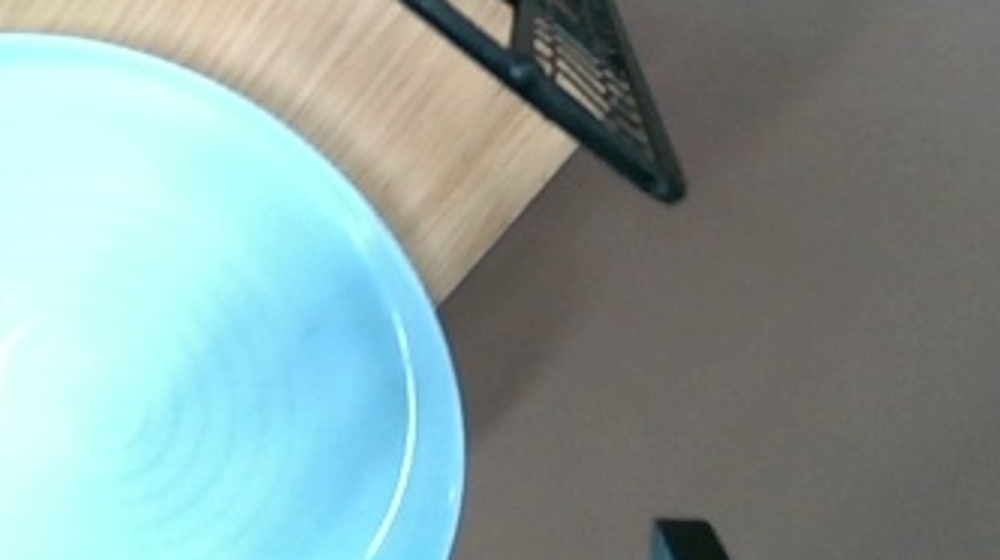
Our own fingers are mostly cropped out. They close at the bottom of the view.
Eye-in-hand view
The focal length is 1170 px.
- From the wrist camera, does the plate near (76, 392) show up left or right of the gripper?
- left
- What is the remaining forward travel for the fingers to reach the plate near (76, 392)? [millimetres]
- 107 millimetres
